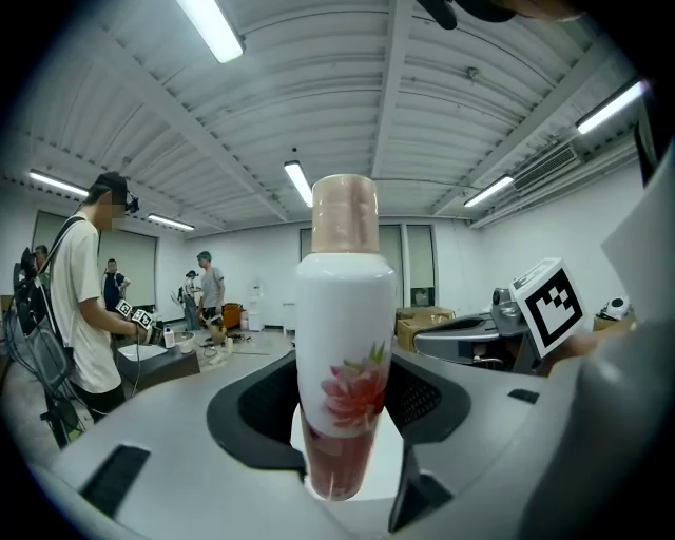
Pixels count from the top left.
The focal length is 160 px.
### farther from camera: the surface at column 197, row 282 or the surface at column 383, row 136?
The surface at column 197, row 282

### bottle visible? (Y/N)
Y

